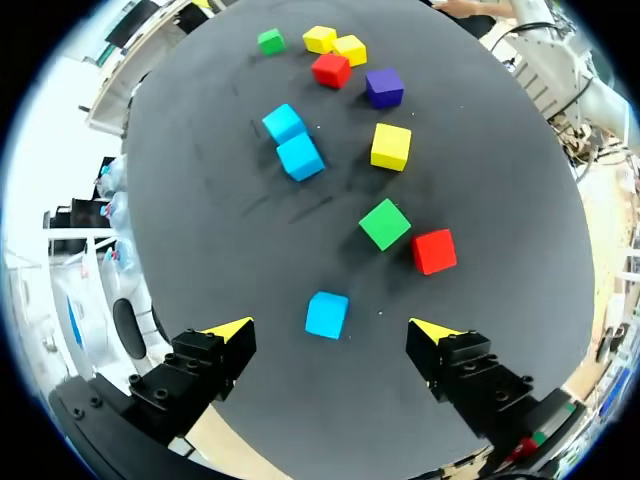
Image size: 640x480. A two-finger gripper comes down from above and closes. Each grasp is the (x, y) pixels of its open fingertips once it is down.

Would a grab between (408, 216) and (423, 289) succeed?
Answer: No

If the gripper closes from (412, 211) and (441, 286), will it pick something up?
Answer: No

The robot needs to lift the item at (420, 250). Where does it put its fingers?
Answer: [[401, 258], [454, 242]]

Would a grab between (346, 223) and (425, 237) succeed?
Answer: No

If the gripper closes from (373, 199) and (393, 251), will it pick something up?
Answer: Yes

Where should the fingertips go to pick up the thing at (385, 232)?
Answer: [[361, 245], [405, 206]]

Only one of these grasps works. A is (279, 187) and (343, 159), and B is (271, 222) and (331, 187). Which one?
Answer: A

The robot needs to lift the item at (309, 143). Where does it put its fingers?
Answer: [[281, 174], [329, 147]]

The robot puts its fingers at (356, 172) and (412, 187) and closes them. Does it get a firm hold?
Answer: No

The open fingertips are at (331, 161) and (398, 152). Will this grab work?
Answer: No

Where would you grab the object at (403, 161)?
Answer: [[362, 146], [416, 158]]

